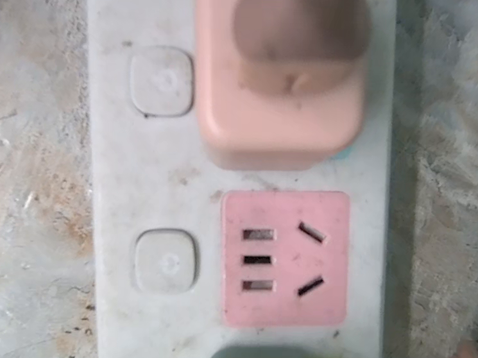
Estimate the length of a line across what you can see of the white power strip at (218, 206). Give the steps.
Real size ≈ 7.5 cm
Opposite edges: (93, 210), (386, 201)
Apparent size = √((386 − 93)² + (210 − 201)²) = 293 px
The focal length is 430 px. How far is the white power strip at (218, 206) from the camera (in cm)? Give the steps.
Depth = focal length × real size / apparent size = 430 × 7.5 / 293 = 11.0 cm
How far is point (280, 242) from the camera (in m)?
0.11
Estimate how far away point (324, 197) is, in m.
0.11
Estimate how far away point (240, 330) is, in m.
0.12
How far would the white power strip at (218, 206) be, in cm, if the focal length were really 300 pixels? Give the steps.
Depth = focal length × real size / apparent size = 300 × 7.5 / 293 = 7.7 cm
